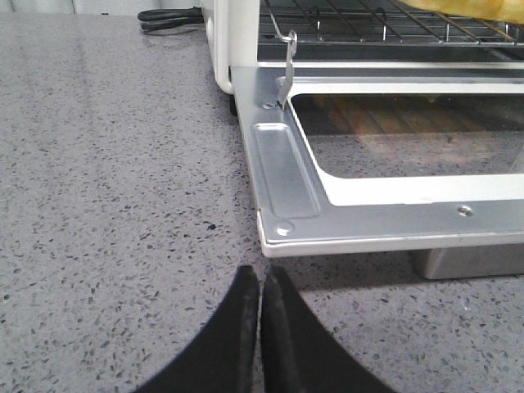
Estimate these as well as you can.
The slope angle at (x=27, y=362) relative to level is 0°.
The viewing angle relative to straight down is 53°.
